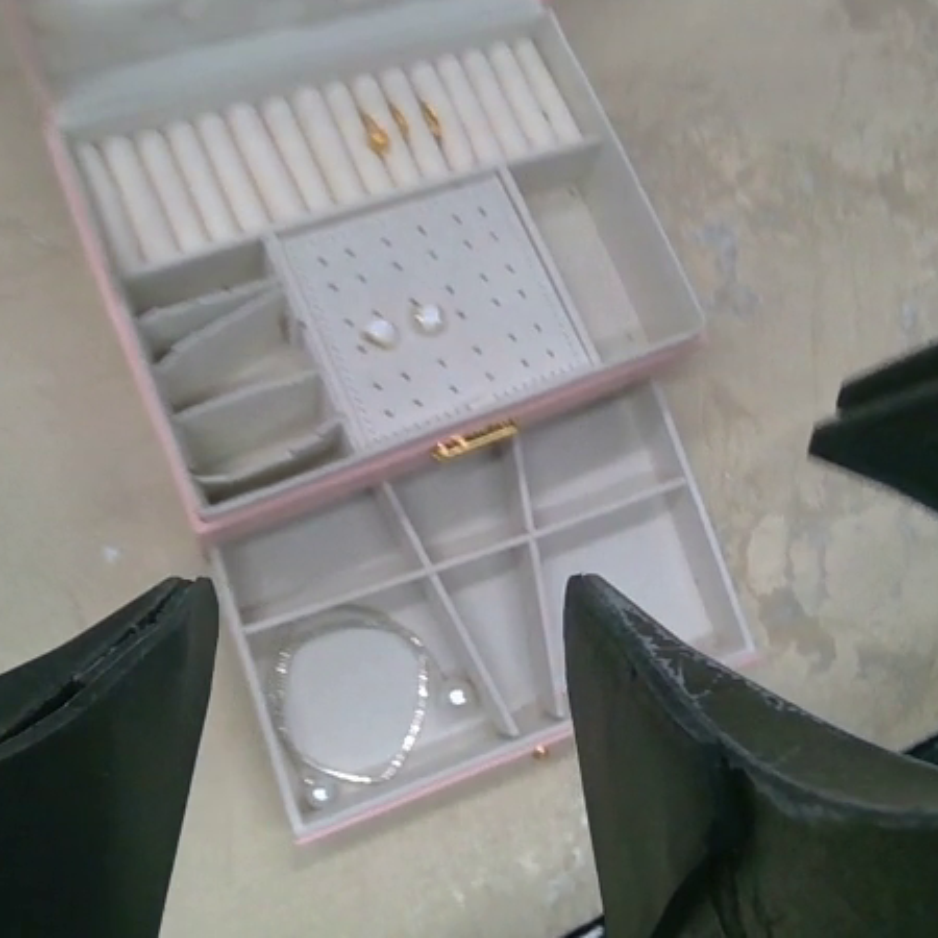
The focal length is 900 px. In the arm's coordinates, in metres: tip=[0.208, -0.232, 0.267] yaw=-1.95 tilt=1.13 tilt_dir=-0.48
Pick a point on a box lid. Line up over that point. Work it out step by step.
Box lid: pixel (130, 1)
Going straight down, the gripper lands at: (291, 667)
Offset right in the image ≈ -0.078 m
Offset up in the image ≈ 0.234 m
Image right, in the arm's axes = (cos(yaw), sin(yaw)) = (cos(-1.95), sin(-1.95)) = (-0.370, -0.929)
Image up, in the arm's axes = (-sin(yaw), cos(yaw)) = (0.929, -0.370)
Move = offset right × image right + offset up × image up = -0.078 × (-0.370, -0.929) + 0.234 × (0.929, -0.370) = (0.246, -0.014) m
Goal = tip + move = (0.208, -0.232) + (0.246, -0.014) = (0.454, -0.246) m
Length of the move = √(0.246² + (-0.014)²) = 0.246 m
Already lined up (within 0.02 m)? 0.246 ≥ 0.02, so no
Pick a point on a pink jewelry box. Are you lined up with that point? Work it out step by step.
Pink jewelry box: pixel (399, 342)
Going straight down, the gripper lands at: (291, 667)
Offset right in the image ≈ 0.032 m
Offset up in the image ≈ 0.123 m
Image right, in the arm's axes = (cos(yaw), sin(yaw)) = (cos(-1.95), sin(-1.95)) = (-0.370, -0.929)
Image up, in the arm's axes = (-sin(yaw), cos(yaw)) = (0.929, -0.370)
Move = offset right × image right + offset up × image up = 0.032 × (-0.370, -0.929) + 0.123 × (0.929, -0.370) = (0.102, -0.075) m
Goal = tip + move = (0.208, -0.232) + (0.102, -0.075) = (0.310, -0.307) m
Length of the move = √(0.102² + (-0.075)²) = 0.127 m
Lined up (within 0.02 m)? 0.127 ≥ 0.02, so no
